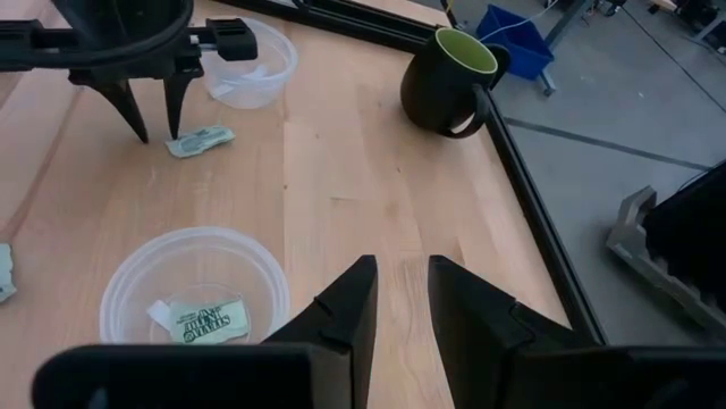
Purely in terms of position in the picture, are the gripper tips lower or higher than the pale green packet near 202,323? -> higher
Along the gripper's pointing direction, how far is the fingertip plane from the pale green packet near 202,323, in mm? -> approx. 116 mm
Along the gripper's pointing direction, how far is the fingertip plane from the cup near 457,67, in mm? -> approx. 341 mm
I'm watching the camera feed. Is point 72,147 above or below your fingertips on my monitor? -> above
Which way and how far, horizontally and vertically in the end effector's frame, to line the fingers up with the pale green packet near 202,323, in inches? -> left: 4.9 in, then down: 4.4 in
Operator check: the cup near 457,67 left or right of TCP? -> right
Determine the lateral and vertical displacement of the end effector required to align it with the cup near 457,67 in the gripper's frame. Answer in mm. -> right: 92 mm, then up: 57 mm
